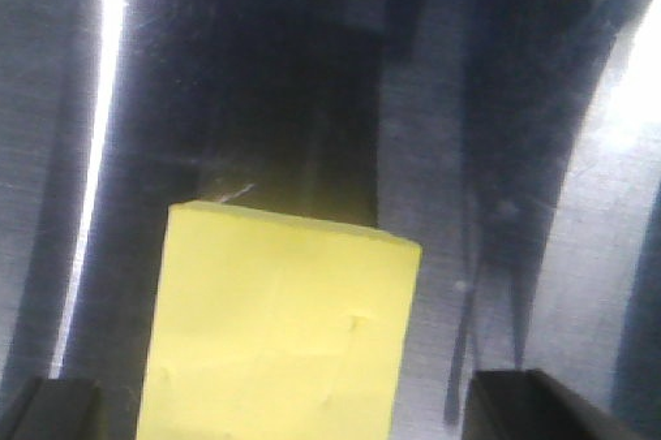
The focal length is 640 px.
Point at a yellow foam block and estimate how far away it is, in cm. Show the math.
Location: (280, 322)
Endpoints: (153, 327), (397, 364)
Apparent size = sqrt((397 - 153)^2 + (364 - 327)^2) = 247 px
Actual size ≈ 5.2 cm
Distance from the camera = focal length * actual size / apparent size = 640 * 5.2 / 247 = 13.5 cm
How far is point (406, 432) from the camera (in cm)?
19.7
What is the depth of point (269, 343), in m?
0.132
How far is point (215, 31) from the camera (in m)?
0.189
